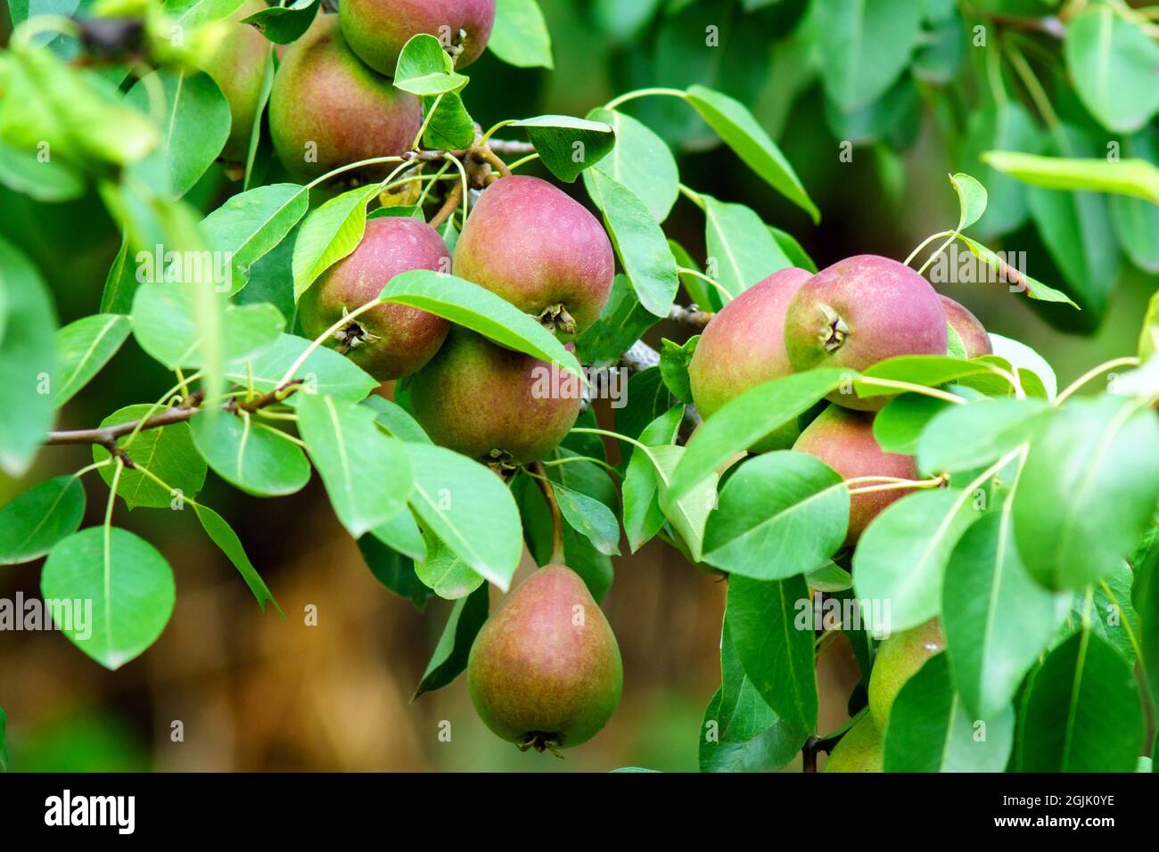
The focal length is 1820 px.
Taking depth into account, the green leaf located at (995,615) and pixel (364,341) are 245 mm apart.
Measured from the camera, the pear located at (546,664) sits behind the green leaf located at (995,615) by 149 mm.
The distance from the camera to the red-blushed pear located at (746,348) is 655 mm.
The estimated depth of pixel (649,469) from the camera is 685 mm.
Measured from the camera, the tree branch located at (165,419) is 591 mm away.
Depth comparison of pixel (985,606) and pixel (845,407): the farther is pixel (845,407).
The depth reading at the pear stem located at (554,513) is 734 mm.
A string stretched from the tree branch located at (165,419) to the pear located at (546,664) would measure 175 mm.
